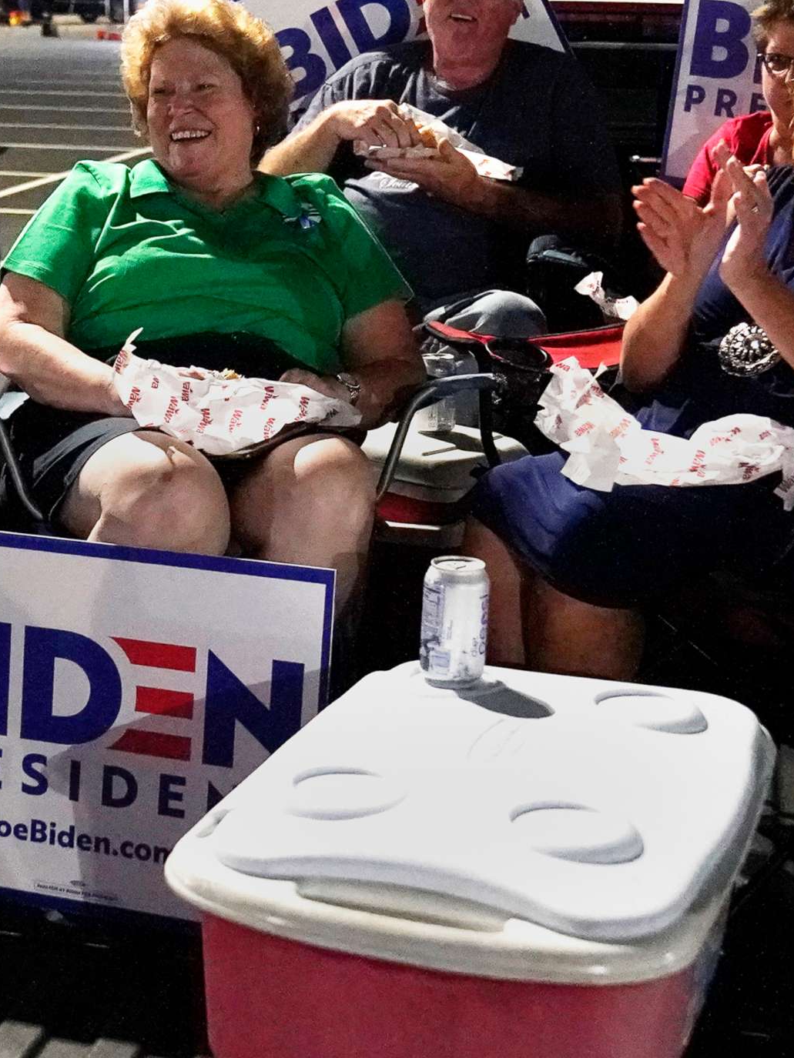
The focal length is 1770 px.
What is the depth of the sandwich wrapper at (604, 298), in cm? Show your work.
Edges: (582, 278), (631, 316)
True size ≈ 13.9 cm
Size in the image = sqrt((631 - 582)^2 + (316 - 278)^2) = 62 px
Depth = focal length * true size / size in the image = 1770 * 13.9 / 62 = 396.8 cm
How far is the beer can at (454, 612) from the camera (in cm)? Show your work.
Edges: (458, 556), (450, 685)
True size ≈ 17.6 cm
Size in the image = sqrt((458 - 450)^2 + (685 - 556)^2) = 129 px
Depth = focal length * true size / size in the image = 1770 * 17.6 / 129 = 241.5 cm
